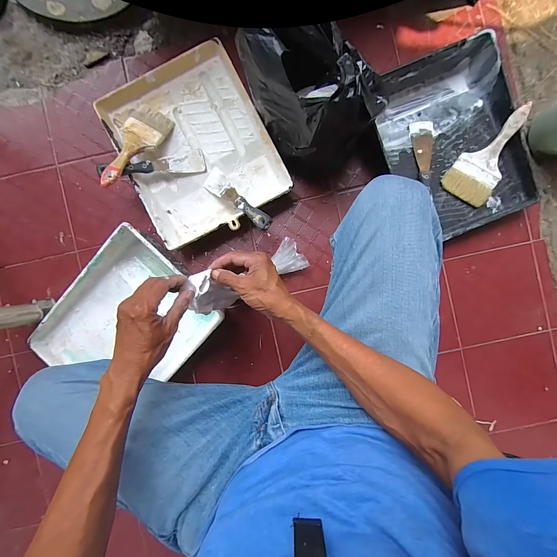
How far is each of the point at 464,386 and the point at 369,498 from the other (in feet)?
1.71

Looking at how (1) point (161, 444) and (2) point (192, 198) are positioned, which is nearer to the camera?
(1) point (161, 444)

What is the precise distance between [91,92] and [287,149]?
48.2 cm

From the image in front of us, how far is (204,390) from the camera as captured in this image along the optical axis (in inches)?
16.60

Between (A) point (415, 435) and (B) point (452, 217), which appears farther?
(B) point (452, 217)

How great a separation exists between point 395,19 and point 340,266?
62.7 cm

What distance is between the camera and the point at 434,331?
373 millimetres

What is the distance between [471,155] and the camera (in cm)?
56.6

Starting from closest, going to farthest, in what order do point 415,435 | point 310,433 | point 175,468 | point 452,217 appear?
point 415,435
point 310,433
point 175,468
point 452,217

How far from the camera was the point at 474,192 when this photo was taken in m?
0.58

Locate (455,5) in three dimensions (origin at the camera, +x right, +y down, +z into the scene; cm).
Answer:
(40.0, -61.6, 62.7)

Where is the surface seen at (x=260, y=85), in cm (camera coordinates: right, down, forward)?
(-2.9, -31.6, 45.4)

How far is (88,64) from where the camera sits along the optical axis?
2.169 ft

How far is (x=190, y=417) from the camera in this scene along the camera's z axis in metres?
0.38

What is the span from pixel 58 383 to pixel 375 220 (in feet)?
1.62

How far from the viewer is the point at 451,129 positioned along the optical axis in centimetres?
59.2

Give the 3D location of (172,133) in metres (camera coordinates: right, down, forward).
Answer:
(-0.226, -0.310, 0.592)

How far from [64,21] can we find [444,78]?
88.2 centimetres

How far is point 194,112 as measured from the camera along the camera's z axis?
59.3 centimetres

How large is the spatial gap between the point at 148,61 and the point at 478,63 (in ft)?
2.35

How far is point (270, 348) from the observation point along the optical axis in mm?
635

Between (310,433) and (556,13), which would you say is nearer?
(310,433)

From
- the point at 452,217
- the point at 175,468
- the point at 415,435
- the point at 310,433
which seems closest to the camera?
the point at 415,435
